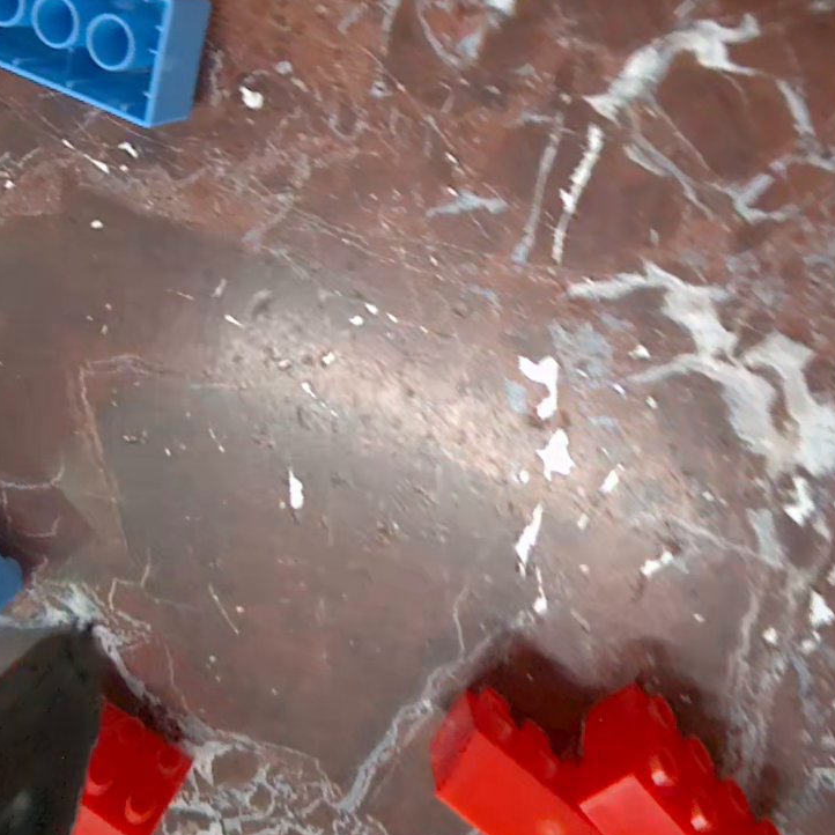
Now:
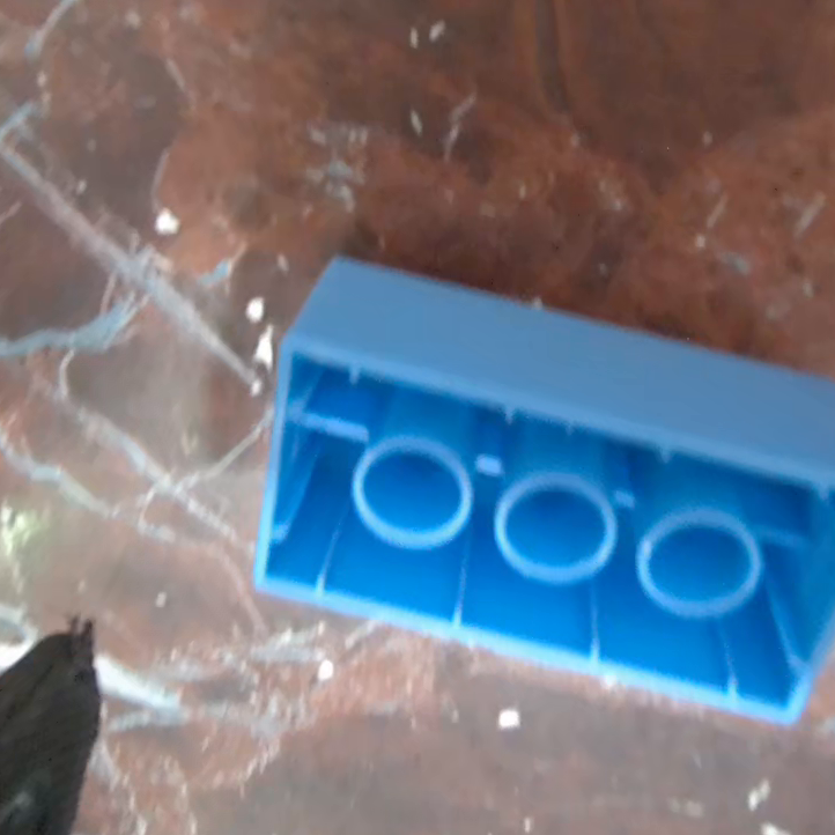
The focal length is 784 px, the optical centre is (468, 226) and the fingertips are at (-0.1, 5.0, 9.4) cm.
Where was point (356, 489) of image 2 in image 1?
out of view
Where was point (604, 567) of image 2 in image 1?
[74, 43]
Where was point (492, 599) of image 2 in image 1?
[34, 57]
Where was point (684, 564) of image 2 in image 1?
[107, 46]
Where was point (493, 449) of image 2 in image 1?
out of view
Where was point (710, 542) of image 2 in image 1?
[120, 37]
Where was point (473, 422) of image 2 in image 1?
out of view
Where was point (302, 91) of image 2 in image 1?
out of view
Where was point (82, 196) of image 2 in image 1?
out of view
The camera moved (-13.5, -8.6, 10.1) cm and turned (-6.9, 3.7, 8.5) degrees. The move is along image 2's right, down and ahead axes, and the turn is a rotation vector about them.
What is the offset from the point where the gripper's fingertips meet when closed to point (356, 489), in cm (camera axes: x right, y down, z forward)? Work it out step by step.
Same point in image 1: out of view, so can't triangulate
Depth by eye ≈ 8.6 cm
Right of the camera ≈ -1.2 cm
Down from the camera ≈ 2.7 cm
From the fingertips = (right, down, depth) - fingertips = (-1.2, 2.7, 8.6) - (-0.1, 5.0, 9.4) = (-1.1, -2.3, -0.8) cm
Between the fingers? no
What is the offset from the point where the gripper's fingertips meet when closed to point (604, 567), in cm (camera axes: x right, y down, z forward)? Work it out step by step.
Same point in image 1: (74, 43)
Lens distortion: small
Without the rotation = (74, 43) rotated by (6.9, -3.7, -8.5) degrees = (-38, 1)
Disparity in x = -38 - 604 = -642 px
Pixels from centre = -38 - 468 = -506 px
Depth = (focal length * move right - pixels from centre * move ahead) / disparity = (784 * (-13.5) - (-506) * 10.1) / (-642) = (-10584 - (-5110.6)) / (-642) = -5473.4 / (-642) = 8.5 cm
Right of the camera ≈ 1.5 cm
Down from the camera ≈ 3.5 cm
From the fingertips = (right, down, depth) - fingertips = (1.5, 3.5, 8.5) - (-0.1, 5.0, 9.4) = (1.6, -1.5, -0.9) cm
Between the fingers? maybe
